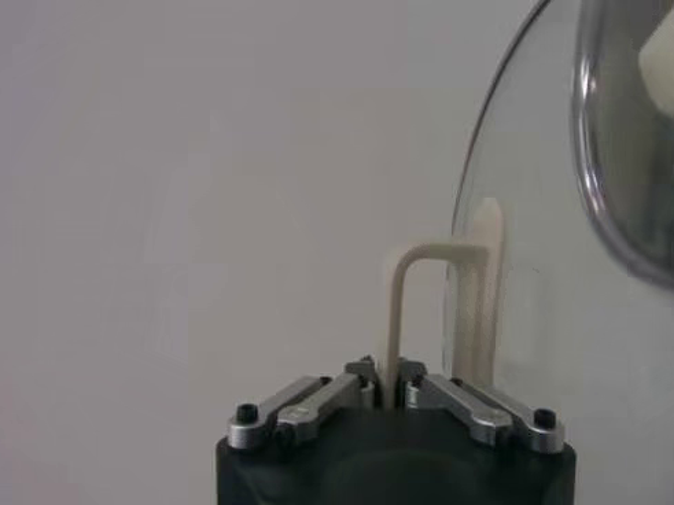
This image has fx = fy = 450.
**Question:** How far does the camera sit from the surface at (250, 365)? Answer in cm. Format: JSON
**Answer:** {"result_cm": 57.4}

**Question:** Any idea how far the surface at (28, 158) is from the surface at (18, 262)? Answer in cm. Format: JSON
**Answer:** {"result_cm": 13.8}

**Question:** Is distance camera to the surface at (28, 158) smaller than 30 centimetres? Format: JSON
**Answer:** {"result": false}

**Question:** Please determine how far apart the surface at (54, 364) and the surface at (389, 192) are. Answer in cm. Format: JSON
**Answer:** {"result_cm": 49.2}

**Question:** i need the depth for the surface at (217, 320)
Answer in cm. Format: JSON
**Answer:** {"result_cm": 58.1}

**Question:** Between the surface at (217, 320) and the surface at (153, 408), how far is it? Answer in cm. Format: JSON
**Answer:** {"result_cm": 14.4}

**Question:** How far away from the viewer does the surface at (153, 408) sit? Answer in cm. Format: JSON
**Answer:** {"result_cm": 59.4}

